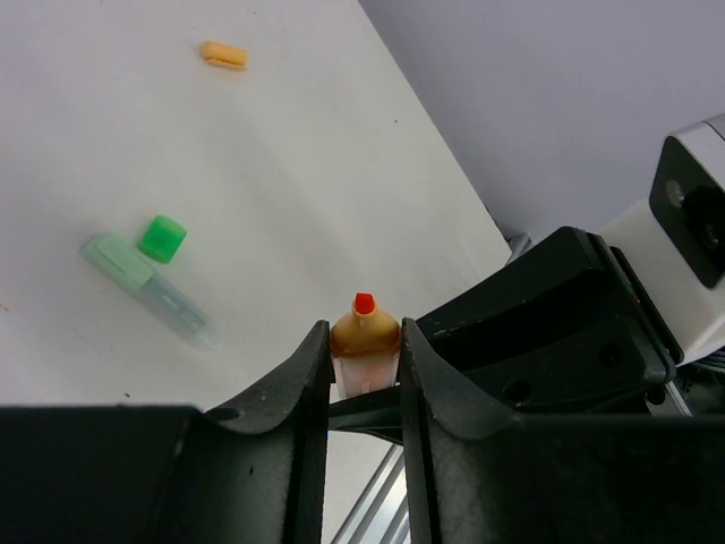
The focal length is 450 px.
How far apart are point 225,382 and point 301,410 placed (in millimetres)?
303

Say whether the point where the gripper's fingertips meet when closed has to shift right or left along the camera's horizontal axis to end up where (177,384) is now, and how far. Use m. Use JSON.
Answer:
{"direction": "left", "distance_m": 0.143}

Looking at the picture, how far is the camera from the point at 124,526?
3.0 centimetres

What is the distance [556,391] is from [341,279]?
33.6 cm

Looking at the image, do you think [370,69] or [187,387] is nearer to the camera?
[187,387]

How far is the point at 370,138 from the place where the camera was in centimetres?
57.4

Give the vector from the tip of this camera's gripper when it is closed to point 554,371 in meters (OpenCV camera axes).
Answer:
(0.065, 0.015, 0.003)

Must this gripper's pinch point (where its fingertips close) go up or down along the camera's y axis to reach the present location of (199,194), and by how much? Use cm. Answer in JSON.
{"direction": "up", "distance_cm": 8.9}

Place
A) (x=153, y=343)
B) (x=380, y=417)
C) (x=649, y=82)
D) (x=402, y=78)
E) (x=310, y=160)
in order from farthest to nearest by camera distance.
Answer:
(x=402, y=78)
(x=649, y=82)
(x=310, y=160)
(x=153, y=343)
(x=380, y=417)

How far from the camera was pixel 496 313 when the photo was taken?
171 mm

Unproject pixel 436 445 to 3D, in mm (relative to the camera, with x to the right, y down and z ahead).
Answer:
(10, 25, 65)

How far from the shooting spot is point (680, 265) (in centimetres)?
15.2

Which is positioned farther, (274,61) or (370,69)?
(370,69)

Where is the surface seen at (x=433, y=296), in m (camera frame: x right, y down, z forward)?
(0.081, 0.029, 0.565)

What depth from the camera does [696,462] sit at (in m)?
0.032

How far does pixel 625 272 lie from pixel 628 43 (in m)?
0.551

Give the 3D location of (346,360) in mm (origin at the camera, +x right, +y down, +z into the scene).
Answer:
(-7, 28, 142)

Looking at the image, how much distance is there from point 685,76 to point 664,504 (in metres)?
0.698

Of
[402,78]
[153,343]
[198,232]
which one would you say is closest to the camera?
[153,343]

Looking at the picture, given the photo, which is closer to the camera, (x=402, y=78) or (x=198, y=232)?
(x=198, y=232)

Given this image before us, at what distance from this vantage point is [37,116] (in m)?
0.323

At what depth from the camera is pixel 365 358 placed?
5.57 inches

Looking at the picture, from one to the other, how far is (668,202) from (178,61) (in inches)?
16.77

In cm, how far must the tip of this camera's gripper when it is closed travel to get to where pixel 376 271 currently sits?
36.0

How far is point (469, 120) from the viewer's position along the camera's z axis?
0.724 meters

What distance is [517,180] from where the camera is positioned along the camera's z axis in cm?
73.7

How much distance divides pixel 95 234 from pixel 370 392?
26.8cm
